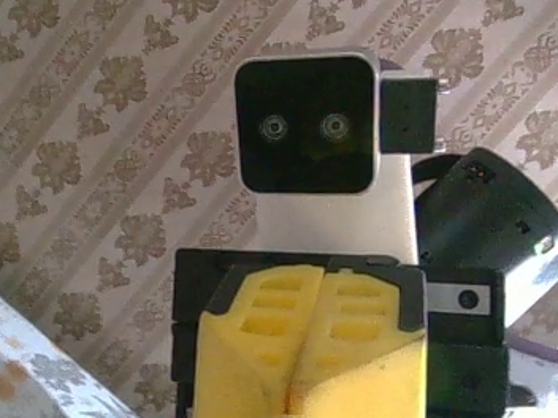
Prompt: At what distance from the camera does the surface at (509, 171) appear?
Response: 25.7cm

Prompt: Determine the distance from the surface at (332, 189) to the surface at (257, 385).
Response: 8.7cm

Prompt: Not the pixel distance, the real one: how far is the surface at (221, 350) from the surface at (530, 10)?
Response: 69.8cm

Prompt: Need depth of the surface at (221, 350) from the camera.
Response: 13.0cm

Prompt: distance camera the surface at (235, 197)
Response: 75.3cm

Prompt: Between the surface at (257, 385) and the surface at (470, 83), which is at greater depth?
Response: The surface at (470, 83)

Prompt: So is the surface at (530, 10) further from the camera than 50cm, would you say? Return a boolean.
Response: True

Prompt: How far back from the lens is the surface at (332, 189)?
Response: 19.2cm

